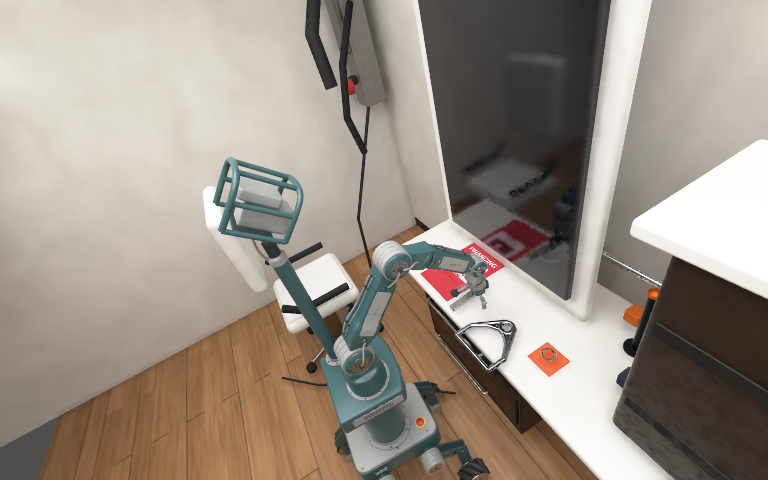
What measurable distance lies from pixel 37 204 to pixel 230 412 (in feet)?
5.487

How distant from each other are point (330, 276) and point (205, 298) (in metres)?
1.235

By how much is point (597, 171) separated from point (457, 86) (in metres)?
0.553

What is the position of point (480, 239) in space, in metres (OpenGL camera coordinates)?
(0.443, 0.002, -1.563)

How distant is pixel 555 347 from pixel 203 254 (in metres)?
2.342

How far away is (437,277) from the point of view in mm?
1574

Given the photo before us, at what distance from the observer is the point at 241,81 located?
2095 millimetres

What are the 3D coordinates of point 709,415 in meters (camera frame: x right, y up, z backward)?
(0.630, -0.340, -0.660)

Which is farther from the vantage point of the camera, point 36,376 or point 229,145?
point 36,376

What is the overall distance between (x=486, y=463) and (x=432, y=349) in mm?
697

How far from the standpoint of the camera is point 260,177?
0.847 meters

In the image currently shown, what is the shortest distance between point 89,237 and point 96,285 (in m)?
0.362

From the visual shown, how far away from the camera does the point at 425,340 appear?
7.517 ft

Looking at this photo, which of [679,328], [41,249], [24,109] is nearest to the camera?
[679,328]

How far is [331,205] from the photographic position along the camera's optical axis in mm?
2785

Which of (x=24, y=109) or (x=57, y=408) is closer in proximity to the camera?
(x=24, y=109)

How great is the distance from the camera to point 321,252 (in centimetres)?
295.9

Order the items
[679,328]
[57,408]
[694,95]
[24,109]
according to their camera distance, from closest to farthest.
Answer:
[679,328] < [694,95] < [24,109] < [57,408]

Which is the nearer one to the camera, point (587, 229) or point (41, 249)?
point (587, 229)

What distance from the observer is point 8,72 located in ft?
5.401

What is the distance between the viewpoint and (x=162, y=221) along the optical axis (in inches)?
89.33

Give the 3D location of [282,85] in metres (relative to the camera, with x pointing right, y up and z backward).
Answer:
(-0.657, 1.000, -2.207)

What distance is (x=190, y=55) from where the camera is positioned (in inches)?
75.79
